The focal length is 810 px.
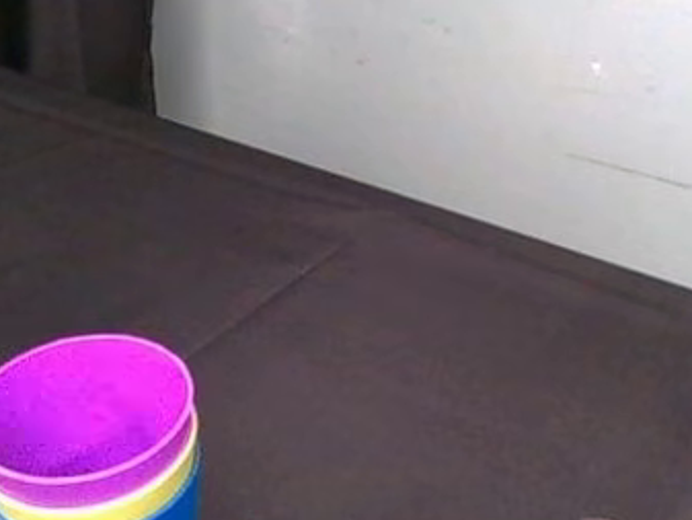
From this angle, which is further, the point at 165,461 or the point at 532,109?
the point at 532,109

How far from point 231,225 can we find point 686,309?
11.52 inches

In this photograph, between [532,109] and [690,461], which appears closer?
[690,461]

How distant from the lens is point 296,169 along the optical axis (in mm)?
624

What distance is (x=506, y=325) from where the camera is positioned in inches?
17.89

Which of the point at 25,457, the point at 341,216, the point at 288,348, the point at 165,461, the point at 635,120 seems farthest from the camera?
the point at 635,120

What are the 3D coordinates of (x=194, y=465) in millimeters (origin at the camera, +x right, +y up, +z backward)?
(-46, -62, -244)

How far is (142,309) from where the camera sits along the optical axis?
458 millimetres

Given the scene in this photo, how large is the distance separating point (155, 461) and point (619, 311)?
328mm

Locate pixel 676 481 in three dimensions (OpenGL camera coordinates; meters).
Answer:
(0.148, -0.099, -0.353)

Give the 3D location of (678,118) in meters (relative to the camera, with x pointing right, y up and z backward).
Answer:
(0.293, 0.125, -0.710)

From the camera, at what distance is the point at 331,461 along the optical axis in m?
0.360

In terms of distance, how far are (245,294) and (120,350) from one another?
0.702 ft

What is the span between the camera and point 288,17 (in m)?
0.925

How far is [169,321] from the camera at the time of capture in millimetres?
448

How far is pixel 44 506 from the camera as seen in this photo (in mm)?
212

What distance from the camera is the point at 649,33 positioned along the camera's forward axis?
69.6 centimetres

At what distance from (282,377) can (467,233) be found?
19.0cm

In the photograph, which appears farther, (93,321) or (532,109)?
(532,109)

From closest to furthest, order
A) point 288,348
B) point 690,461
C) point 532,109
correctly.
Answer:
point 690,461
point 288,348
point 532,109

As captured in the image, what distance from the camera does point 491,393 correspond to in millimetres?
403

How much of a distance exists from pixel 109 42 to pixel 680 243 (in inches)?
24.83

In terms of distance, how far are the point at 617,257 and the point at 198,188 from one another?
0.434 meters
